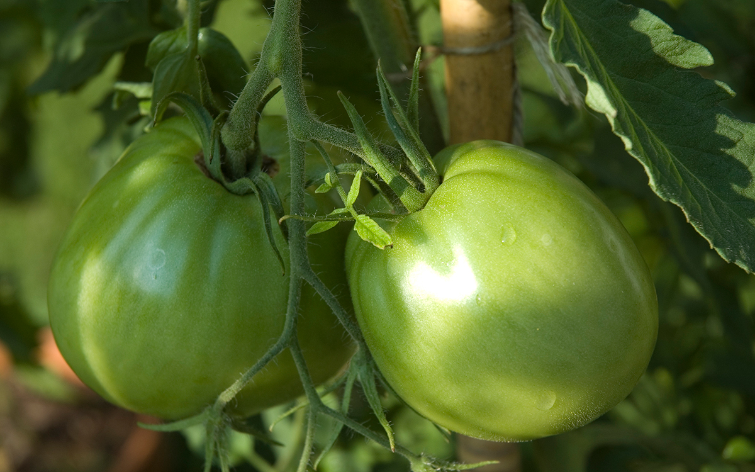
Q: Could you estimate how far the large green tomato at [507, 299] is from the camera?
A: ~257 mm
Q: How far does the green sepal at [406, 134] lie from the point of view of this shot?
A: ~278 mm
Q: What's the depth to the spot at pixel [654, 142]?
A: ~276 mm
